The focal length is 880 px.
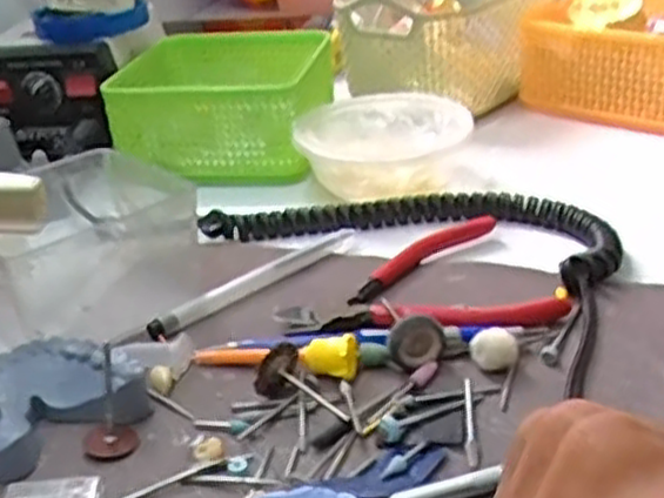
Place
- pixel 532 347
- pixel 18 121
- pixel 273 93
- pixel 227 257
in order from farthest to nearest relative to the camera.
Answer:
1. pixel 18 121
2. pixel 273 93
3. pixel 227 257
4. pixel 532 347

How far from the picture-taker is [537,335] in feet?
1.25

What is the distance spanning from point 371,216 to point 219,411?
169 millimetres

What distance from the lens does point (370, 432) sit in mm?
332

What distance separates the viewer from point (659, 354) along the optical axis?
1.206ft

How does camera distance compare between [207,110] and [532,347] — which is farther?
[207,110]

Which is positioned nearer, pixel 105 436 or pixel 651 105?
pixel 105 436

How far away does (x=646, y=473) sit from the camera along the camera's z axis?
158mm

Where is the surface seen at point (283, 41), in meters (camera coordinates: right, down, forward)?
(-0.035, -0.150, 0.632)

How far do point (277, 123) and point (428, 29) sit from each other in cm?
12.1

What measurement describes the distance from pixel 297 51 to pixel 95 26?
5.67 inches

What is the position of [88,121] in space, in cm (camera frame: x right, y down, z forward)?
(-15.8, -8.3, 56.7)

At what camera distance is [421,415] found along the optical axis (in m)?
0.34

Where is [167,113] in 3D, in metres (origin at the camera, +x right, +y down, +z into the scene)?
(-0.102, -0.084, 0.540)

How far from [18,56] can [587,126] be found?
1.253 ft

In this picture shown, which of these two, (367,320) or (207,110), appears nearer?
(367,320)

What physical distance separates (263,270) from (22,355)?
0.12 metres

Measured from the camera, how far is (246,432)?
13.37 inches

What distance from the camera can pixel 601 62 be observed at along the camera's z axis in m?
0.58

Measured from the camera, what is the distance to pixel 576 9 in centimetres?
63.5

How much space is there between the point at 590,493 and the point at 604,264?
0.27 meters

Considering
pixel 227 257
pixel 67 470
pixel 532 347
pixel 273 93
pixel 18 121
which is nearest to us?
pixel 67 470

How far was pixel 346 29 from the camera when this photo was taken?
23.99 inches
